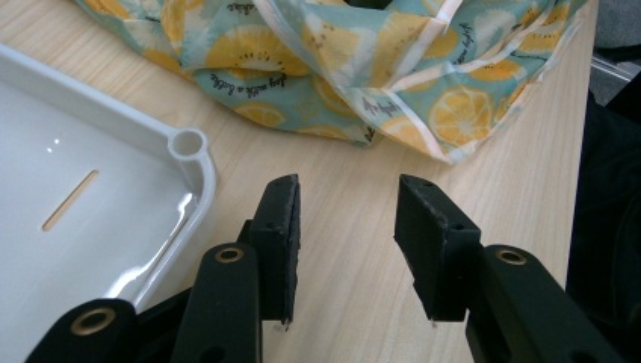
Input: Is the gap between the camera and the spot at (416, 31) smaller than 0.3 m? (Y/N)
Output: Y
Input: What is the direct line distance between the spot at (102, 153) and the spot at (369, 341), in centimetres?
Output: 16.6 cm
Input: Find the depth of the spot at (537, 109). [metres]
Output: 0.224 m
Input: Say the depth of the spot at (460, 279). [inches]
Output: 3.0 in
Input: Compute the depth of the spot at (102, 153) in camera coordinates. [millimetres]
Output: 171 mm
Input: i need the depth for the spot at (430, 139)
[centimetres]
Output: 17.9 cm
